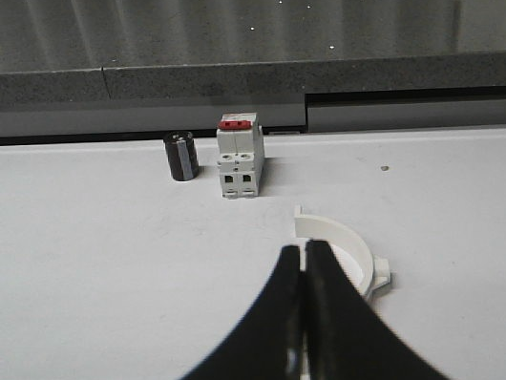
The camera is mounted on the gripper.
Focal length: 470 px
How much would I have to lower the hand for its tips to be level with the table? about 17.5 cm
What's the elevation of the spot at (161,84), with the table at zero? about 7.6 cm
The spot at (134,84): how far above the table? about 7.7 cm
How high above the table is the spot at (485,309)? about 0.0 cm
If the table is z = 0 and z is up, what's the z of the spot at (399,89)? about 5.8 cm
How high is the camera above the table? about 25.9 cm
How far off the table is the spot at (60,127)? about 2.0 cm
